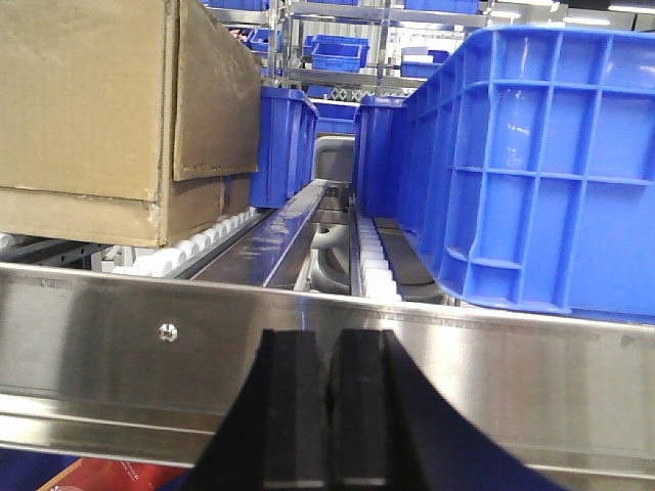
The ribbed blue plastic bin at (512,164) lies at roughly 295 millimetres from the camera.
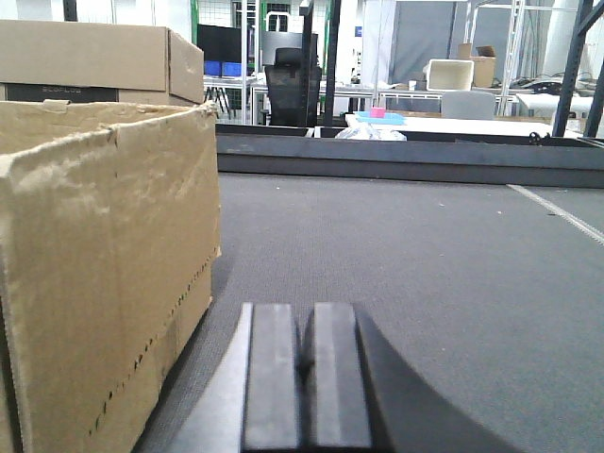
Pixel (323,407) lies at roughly 77 millimetres from the camera.
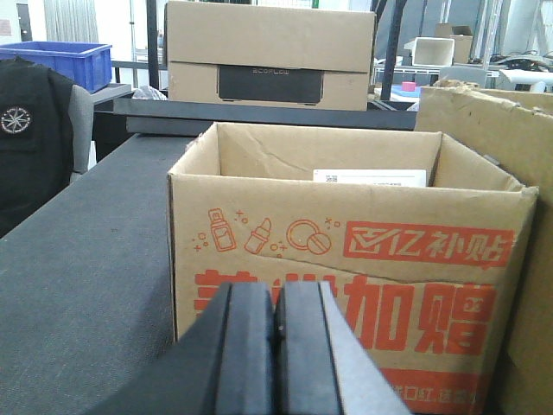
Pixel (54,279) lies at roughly 428 millimetres from the camera.
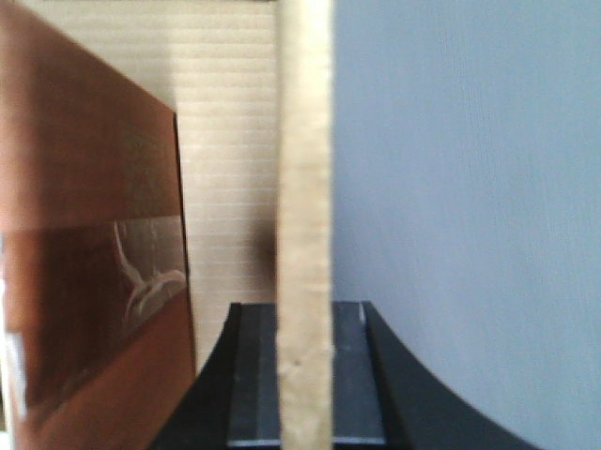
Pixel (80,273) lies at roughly 121 millimetres from the camera.
